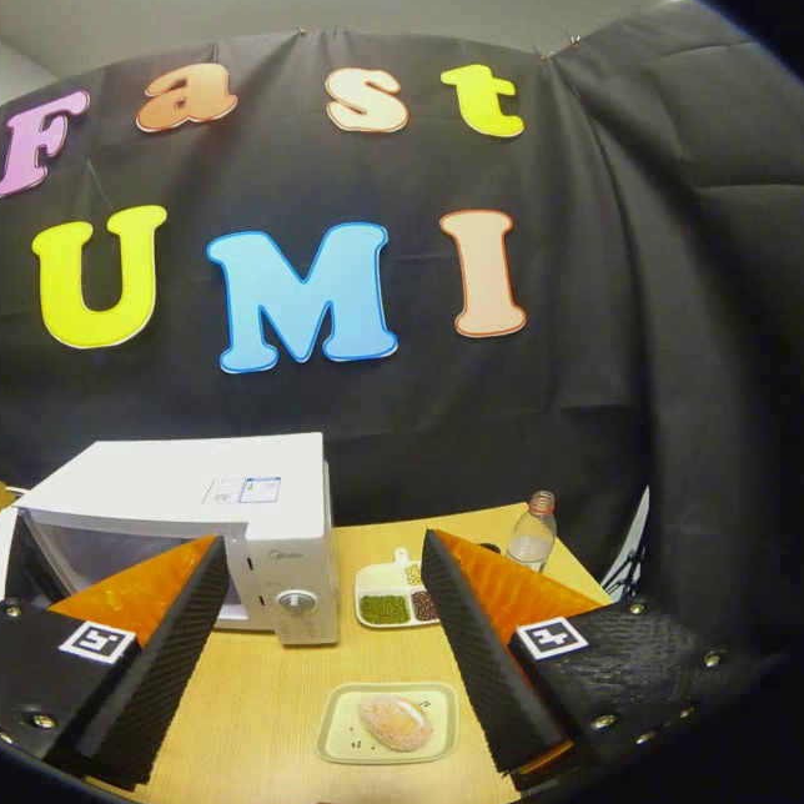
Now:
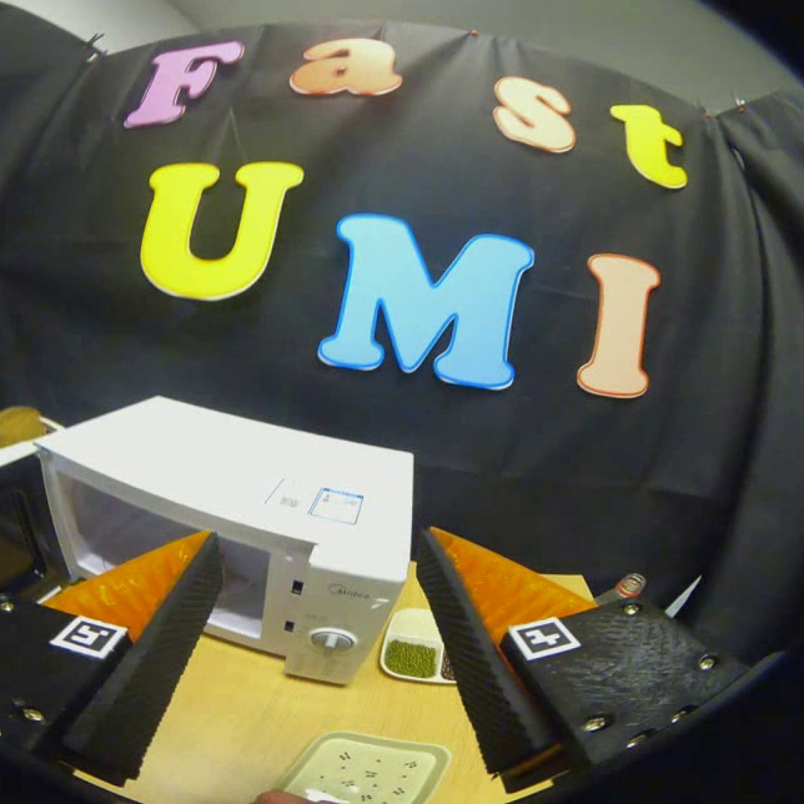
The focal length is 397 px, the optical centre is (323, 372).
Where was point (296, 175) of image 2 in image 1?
[159, 214]
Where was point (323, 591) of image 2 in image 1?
[267, 559]
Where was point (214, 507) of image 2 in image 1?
[167, 515]
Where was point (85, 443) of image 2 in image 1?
[52, 493]
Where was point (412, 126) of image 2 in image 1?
[255, 140]
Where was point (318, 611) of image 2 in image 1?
[272, 577]
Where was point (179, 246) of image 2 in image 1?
[74, 303]
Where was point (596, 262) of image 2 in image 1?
[447, 222]
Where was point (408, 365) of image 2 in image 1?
[301, 355]
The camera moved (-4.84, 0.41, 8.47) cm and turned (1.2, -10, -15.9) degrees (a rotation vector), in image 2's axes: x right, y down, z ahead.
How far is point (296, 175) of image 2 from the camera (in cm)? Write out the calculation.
In image 1: (159, 214)
Lens distortion: too large to triangulate
Depth ≈ 63.0 cm
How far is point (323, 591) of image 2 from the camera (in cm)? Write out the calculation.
In image 1: (267, 559)
Lens distortion: too large to triangulate
Depth ≈ 28.1 cm
